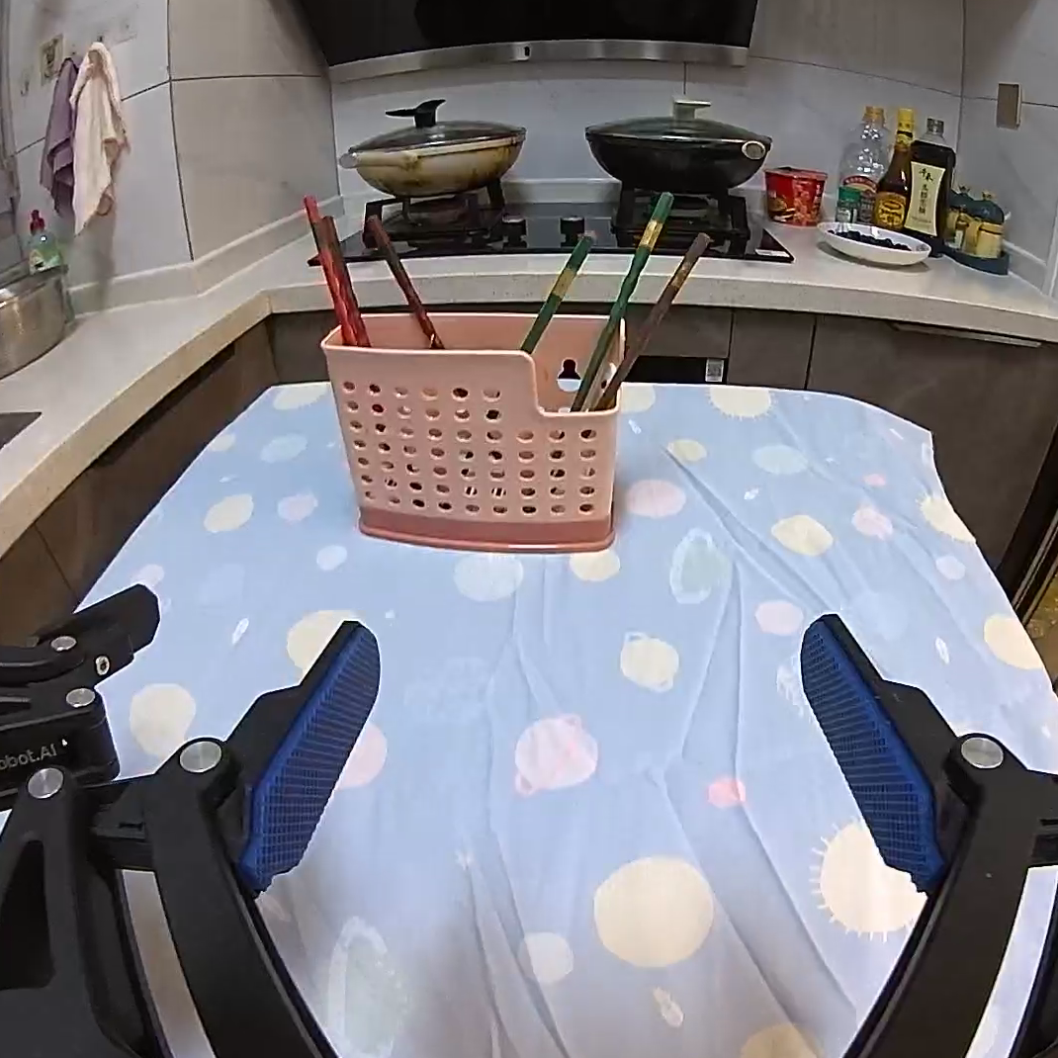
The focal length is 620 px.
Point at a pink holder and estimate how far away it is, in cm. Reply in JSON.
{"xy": [469, 448], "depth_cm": 37.3}
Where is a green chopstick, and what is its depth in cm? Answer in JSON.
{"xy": [595, 358], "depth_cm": 38.9}
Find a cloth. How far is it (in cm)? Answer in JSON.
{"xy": [595, 858], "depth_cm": 23.6}
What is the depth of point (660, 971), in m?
0.19
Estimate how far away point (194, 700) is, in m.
0.29
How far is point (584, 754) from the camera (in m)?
0.28
